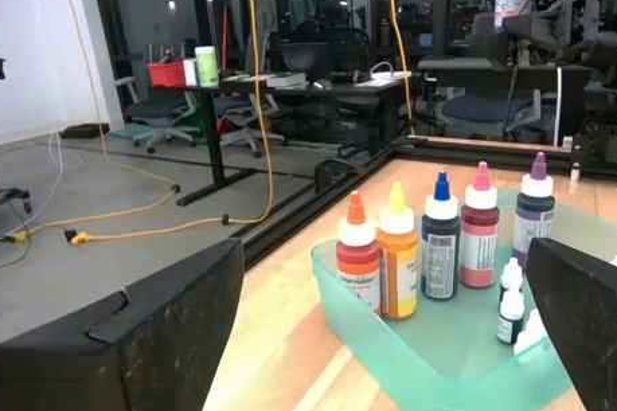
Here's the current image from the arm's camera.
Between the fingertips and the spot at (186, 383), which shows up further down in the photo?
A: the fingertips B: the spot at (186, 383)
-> B
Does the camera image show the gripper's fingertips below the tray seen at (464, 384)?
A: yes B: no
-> B
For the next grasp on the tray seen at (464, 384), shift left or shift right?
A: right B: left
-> A
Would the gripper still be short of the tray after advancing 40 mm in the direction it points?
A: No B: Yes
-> B
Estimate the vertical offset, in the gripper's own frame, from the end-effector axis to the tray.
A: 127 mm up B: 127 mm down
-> B
